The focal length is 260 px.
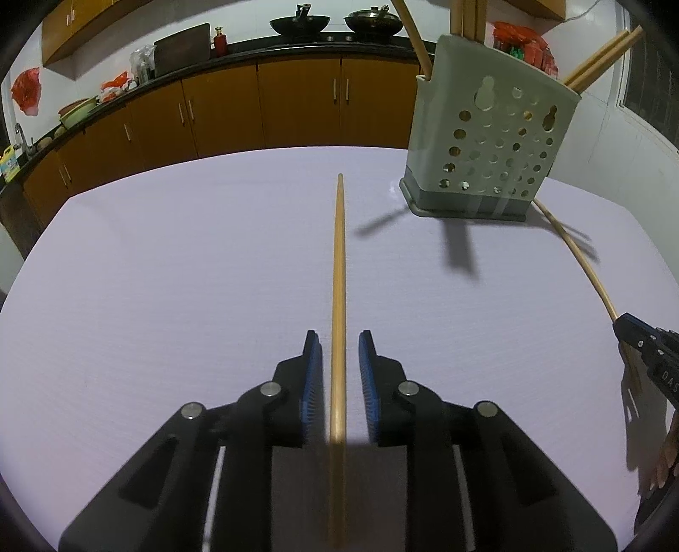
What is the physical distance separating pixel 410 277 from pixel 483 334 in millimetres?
59

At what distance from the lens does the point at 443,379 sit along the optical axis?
11.9 centimetres

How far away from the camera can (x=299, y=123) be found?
3.612 feet

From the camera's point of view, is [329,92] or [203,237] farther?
[329,92]

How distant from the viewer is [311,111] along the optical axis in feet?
3.46

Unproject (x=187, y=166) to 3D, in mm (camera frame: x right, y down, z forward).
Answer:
(-189, -137, 265)

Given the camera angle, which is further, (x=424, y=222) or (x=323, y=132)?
(x=323, y=132)

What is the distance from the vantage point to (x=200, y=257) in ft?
0.56

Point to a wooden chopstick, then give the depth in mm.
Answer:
(338, 272), 162 mm

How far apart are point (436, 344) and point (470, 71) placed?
0.541ft

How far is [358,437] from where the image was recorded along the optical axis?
0.10 m

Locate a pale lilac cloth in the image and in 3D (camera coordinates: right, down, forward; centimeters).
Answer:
(170, 276), at (-12.0, 0.0, 15.9)

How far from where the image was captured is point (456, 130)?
0.477 feet

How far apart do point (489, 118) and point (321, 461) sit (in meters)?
0.22

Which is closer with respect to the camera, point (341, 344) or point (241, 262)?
point (341, 344)

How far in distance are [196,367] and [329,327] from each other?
7.8 cm

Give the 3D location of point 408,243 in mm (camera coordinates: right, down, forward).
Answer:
(50, -23, 181)

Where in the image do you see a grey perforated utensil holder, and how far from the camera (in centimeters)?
(488, 140), 14.6 centimeters

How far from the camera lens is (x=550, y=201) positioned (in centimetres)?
24.6

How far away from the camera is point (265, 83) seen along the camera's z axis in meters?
0.91
